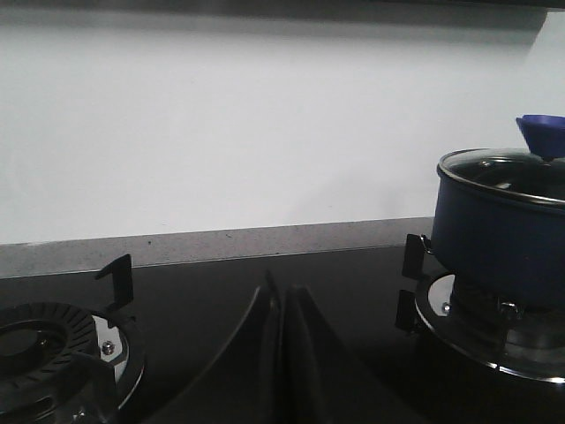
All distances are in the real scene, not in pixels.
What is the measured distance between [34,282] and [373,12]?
0.506m

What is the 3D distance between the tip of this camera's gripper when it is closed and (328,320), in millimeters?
313

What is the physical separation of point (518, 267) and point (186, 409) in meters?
0.327

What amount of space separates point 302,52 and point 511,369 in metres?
0.411

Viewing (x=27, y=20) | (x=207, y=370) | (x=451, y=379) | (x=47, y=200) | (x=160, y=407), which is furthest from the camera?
(x=47, y=200)

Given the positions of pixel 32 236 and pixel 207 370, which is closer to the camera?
pixel 207 370

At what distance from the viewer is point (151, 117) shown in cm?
53.8

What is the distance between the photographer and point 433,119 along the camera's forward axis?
629mm

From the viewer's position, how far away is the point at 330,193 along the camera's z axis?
24.83 inches

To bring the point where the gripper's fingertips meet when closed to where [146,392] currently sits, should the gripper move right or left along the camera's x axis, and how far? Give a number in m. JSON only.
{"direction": "left", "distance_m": 0.100}

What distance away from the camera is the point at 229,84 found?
1.797 ft

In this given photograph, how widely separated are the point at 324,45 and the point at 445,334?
0.368 m

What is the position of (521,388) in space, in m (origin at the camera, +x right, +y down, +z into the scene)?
(0.181, 0.148, 0.334)

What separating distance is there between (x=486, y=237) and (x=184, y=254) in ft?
1.116

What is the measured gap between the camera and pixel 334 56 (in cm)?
56.6

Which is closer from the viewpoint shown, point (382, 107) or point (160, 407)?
point (160, 407)

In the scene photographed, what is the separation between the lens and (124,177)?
55.2 centimetres

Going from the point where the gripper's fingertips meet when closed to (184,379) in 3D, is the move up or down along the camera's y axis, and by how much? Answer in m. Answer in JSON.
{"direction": "down", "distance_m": 0.108}

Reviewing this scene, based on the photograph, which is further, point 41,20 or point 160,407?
point 41,20

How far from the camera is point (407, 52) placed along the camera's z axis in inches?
23.09

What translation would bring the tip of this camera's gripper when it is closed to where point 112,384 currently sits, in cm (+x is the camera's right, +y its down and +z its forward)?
(-10.2, 8.1, 14.7)

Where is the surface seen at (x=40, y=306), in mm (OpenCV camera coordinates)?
(-199, 91, 359)

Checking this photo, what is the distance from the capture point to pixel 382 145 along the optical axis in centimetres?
62.4

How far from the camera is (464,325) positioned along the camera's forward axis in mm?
389

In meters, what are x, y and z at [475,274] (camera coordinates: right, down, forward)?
(0.154, 0.064, 0.352)

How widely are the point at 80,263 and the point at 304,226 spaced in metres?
0.290

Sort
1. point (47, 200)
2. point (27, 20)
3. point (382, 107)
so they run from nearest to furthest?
point (27, 20) < point (47, 200) < point (382, 107)
